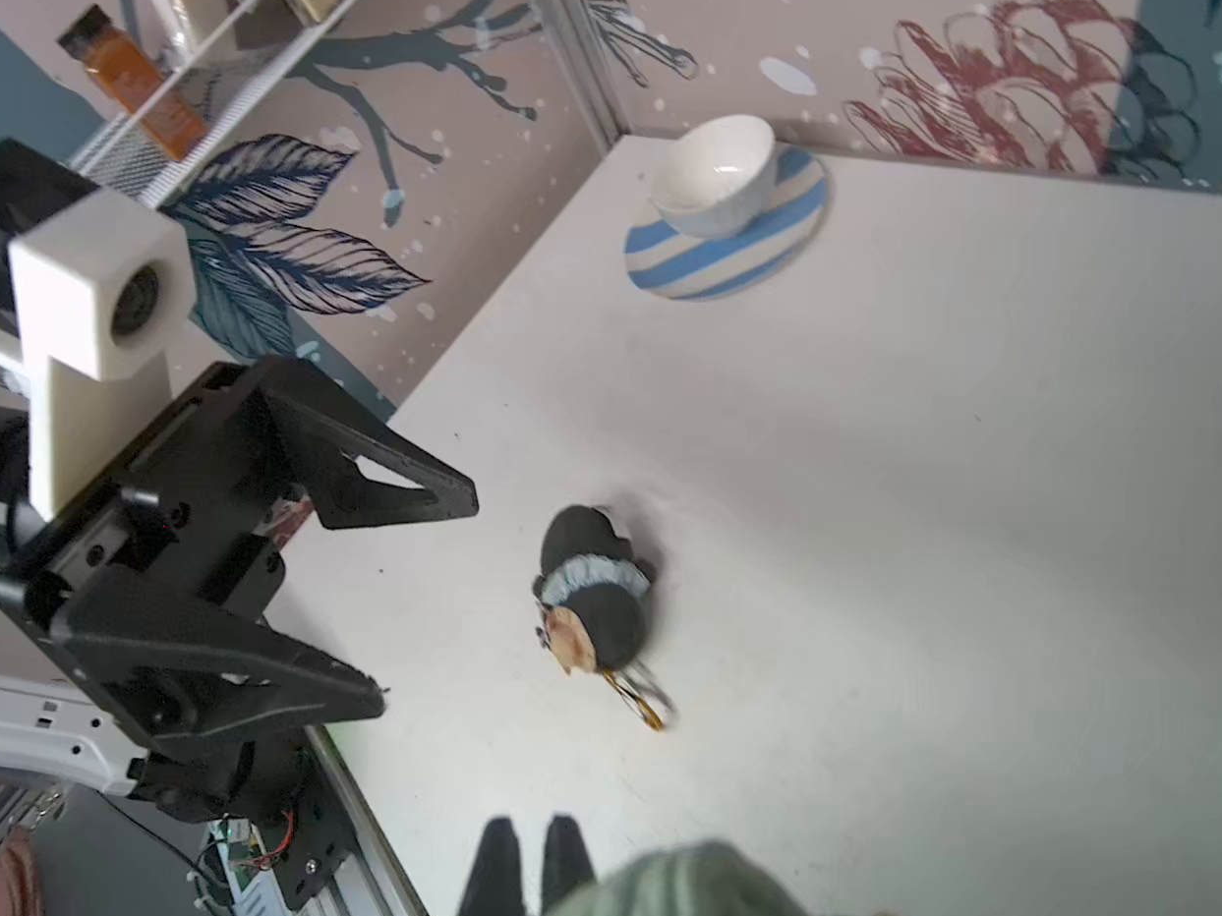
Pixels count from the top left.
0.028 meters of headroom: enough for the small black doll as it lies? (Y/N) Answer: N
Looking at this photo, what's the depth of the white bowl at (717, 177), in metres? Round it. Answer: About 0.66 meters from the camera.
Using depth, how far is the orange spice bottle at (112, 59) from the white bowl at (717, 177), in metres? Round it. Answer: My estimate is 0.53 meters.
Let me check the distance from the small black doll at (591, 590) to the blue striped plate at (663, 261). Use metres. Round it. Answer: It's about 0.37 meters.
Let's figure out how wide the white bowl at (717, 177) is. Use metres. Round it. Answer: I'd put it at 0.12 meters.
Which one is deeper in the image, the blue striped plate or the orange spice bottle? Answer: The blue striped plate, by depth.
